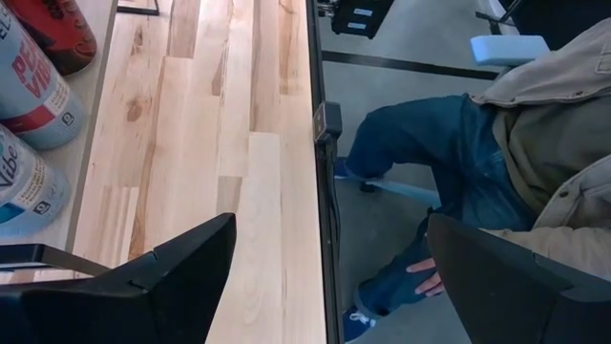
Looking at the image, does the red can sit to the right of the end effector? (Y/N)
Answer:
N
Tell me how far into the scene the red can sits, measured from the camera.
Answer:
approximately 219mm
Using the camera on my hand, how far up or down is the red can from where I point?
Answer:
up 85mm
